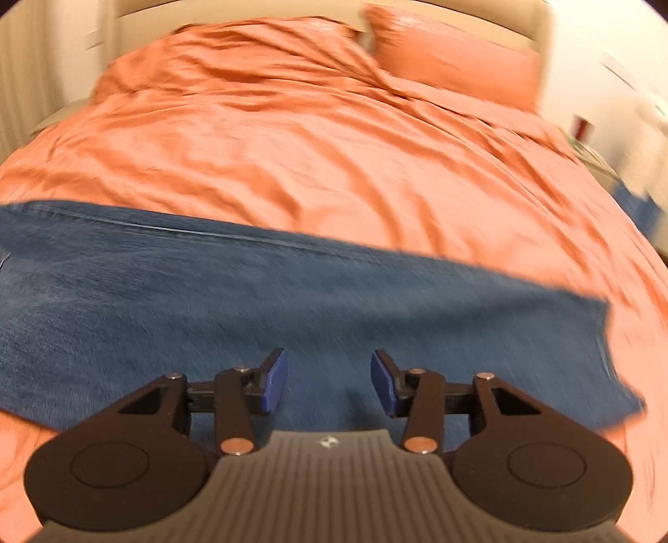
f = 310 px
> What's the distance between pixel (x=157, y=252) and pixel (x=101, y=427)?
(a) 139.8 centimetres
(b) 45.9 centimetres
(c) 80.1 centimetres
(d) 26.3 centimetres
d
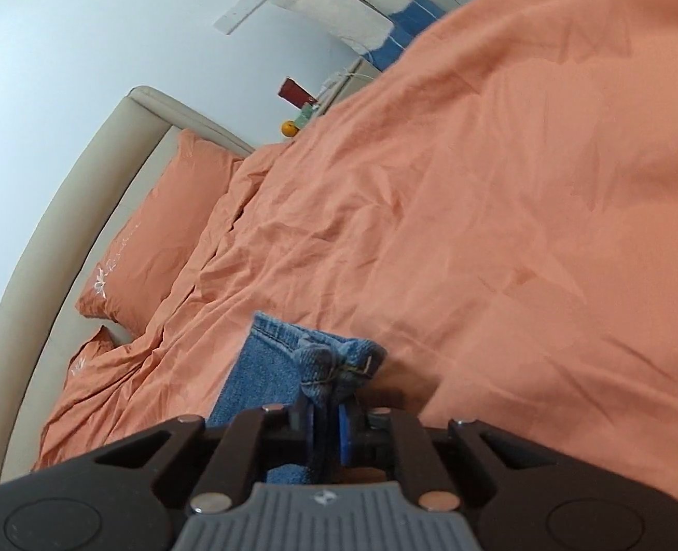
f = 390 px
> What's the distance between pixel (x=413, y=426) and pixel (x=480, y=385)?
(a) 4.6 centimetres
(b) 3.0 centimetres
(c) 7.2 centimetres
c
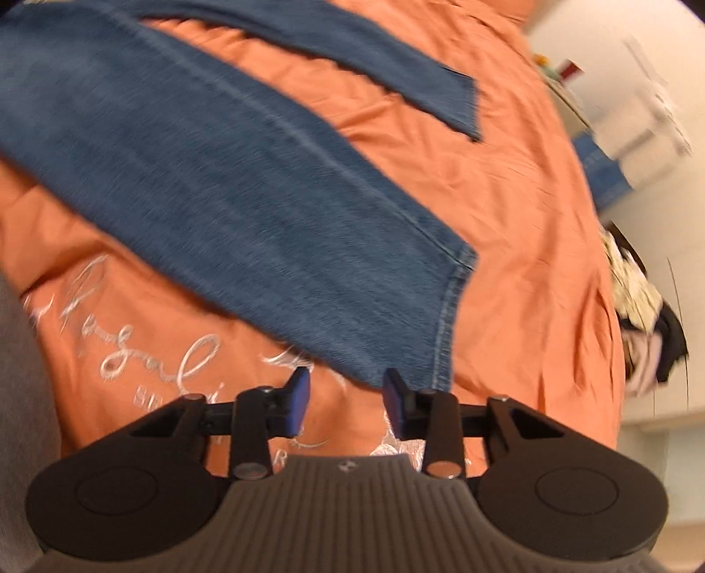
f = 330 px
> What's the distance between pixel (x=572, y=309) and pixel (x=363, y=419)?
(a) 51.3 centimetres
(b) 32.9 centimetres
b
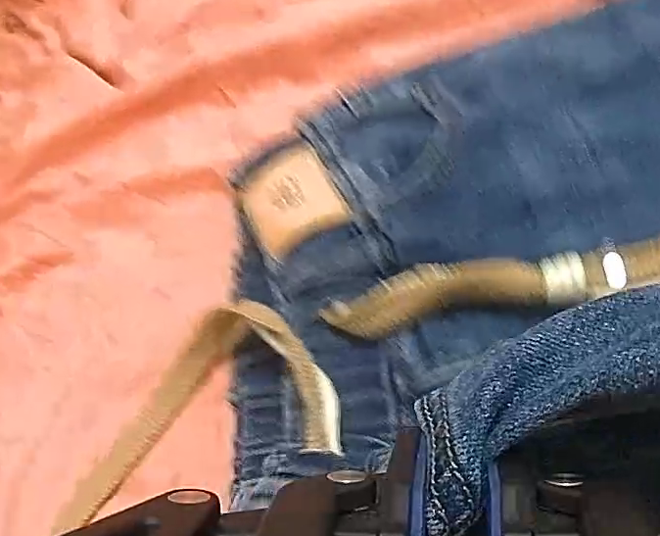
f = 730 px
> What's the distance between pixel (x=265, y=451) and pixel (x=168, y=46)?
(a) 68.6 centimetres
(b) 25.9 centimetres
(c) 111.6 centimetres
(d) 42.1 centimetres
d
